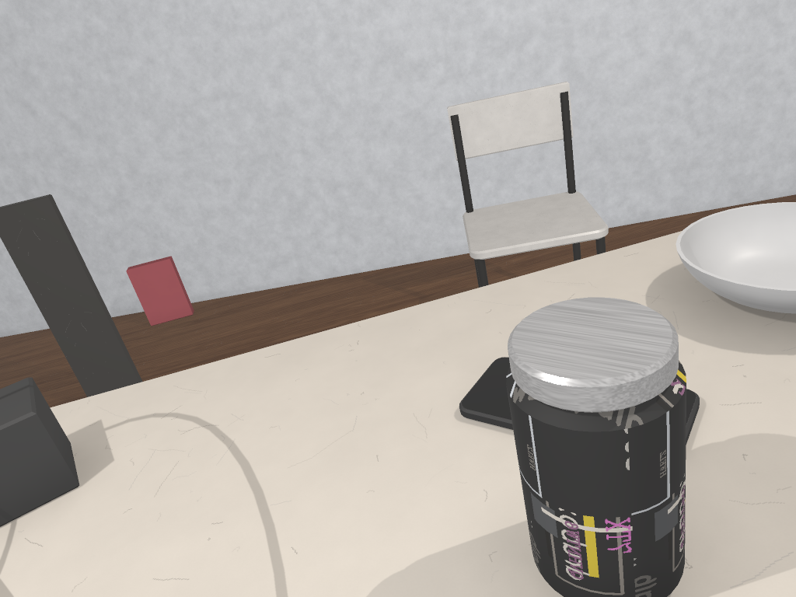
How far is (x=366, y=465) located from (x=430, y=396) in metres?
0.077

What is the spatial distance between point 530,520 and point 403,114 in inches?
104.29

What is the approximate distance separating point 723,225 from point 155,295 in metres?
2.911

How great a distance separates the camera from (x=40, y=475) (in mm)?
414

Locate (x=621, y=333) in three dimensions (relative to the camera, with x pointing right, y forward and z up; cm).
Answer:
(8.8, 23.3, -1.4)

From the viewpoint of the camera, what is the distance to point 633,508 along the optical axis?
9.15 inches

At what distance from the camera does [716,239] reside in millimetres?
516

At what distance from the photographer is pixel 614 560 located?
24.6 centimetres

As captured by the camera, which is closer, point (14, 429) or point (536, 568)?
point (536, 568)

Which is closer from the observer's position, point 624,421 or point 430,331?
point 624,421

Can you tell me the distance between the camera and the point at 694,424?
360 mm

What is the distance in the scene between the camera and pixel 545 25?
8.379ft

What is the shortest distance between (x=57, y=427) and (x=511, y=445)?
0.345 metres

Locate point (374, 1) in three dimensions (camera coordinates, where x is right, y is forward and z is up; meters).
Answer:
(-0.101, 2.534, 1.273)

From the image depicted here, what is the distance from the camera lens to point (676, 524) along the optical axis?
0.249 meters

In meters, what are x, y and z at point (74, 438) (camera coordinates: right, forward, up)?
(-0.269, 0.492, -0.116)

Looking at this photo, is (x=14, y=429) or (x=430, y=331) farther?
(x=430, y=331)

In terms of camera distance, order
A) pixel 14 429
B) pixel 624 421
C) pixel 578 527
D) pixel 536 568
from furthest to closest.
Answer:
pixel 14 429
pixel 536 568
pixel 578 527
pixel 624 421

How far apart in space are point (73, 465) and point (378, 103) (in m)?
2.504

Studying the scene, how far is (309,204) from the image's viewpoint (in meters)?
2.958

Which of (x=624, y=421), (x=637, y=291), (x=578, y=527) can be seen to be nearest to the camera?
(x=624, y=421)

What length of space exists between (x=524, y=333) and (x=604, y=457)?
0.057 metres

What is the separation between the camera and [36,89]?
2.749 m
